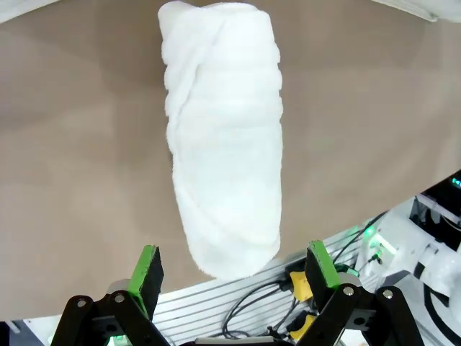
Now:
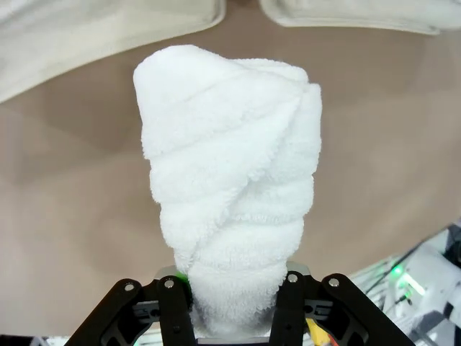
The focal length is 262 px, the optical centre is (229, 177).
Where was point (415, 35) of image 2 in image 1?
[421, 20]
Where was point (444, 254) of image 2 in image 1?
[411, 218]
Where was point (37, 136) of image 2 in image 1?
[45, 64]
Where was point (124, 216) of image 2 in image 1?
[149, 161]
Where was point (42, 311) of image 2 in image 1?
[33, 286]
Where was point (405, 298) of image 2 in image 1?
[376, 257]
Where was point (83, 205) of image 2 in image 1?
[98, 148]
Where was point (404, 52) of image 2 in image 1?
[411, 32]
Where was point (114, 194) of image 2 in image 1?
[140, 136]
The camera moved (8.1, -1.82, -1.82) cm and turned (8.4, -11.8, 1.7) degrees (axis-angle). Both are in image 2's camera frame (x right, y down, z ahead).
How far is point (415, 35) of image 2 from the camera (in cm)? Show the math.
Match in image 1: (421, 20)
Lens distortion: too large to triangulate
Estimated depth ~ 24.6 cm
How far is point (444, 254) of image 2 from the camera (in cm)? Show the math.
Match in image 1: (411, 218)
Lens distortion: too large to triangulate
Estimated depth ~ 52.2 cm
